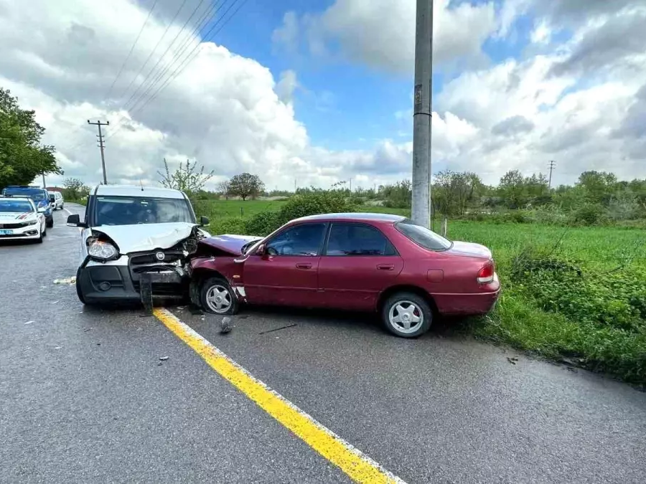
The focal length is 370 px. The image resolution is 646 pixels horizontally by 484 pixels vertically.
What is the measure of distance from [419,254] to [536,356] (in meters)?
1.58

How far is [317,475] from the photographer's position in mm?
2120

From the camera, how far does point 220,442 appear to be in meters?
2.43

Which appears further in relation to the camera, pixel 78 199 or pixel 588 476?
pixel 78 199

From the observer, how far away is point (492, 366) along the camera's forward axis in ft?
11.5

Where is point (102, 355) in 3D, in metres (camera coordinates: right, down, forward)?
(-2.24, 1.16, 3.85)

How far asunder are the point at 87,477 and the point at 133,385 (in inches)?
43.4

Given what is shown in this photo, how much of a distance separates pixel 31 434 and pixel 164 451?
1.00 meters

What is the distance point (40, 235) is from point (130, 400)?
40.7 ft

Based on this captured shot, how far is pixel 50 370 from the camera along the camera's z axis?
3528mm

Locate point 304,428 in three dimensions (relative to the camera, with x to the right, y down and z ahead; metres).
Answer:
(-0.12, 1.29, 2.56)

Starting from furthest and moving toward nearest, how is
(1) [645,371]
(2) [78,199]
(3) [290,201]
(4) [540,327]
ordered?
(2) [78,199]
(3) [290,201]
(4) [540,327]
(1) [645,371]

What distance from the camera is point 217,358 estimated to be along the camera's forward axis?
375 centimetres

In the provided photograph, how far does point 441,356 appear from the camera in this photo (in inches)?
147

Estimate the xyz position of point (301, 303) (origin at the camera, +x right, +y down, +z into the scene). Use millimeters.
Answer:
(-260, 782, 4679)

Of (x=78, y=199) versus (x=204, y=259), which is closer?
(x=204, y=259)

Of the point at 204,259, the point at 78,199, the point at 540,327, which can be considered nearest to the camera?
the point at 540,327

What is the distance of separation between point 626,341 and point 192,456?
13.0ft

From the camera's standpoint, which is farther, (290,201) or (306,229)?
(290,201)

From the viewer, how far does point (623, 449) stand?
2.27m

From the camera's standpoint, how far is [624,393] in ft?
9.79

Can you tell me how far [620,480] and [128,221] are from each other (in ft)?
22.2

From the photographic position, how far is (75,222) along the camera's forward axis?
247 inches
